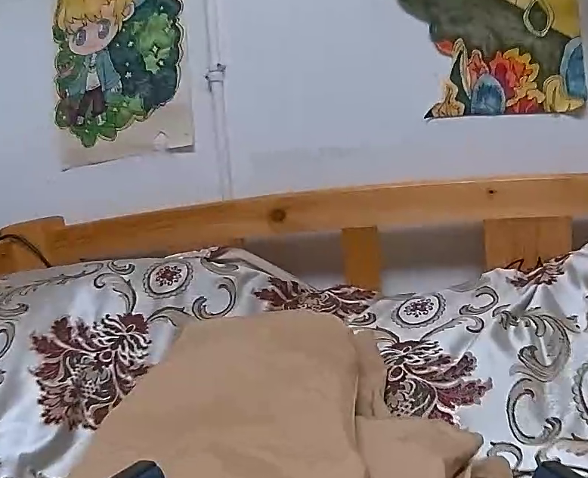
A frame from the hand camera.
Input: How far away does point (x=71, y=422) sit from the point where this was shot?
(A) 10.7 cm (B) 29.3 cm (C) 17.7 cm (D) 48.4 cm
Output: (D)
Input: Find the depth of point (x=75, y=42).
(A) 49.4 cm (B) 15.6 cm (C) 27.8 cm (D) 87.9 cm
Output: (D)
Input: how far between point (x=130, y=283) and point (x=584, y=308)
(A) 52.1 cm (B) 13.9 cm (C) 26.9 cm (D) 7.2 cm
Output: (A)
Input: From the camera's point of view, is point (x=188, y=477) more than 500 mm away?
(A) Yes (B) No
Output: (B)
